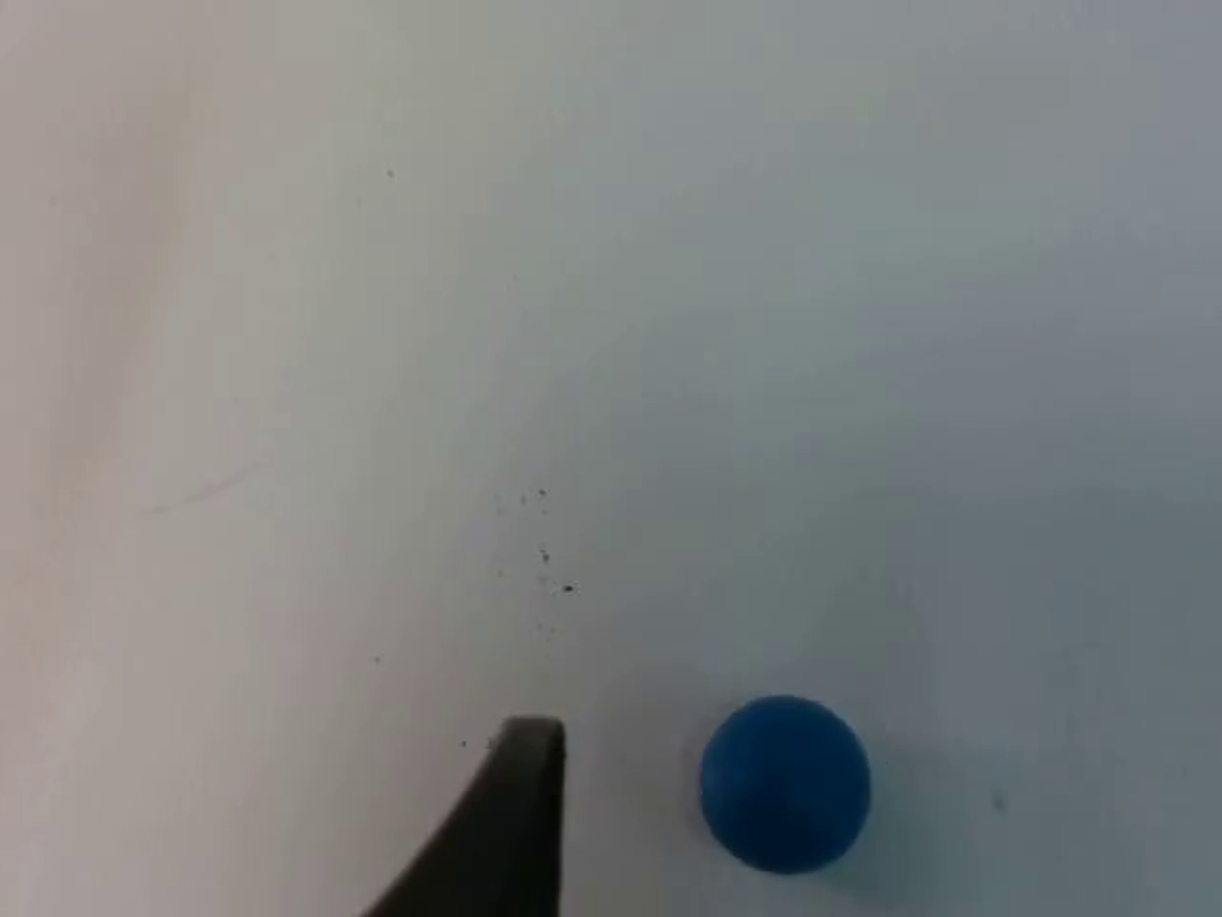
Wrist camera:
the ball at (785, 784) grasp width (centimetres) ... 4.2
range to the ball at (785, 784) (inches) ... 11.2
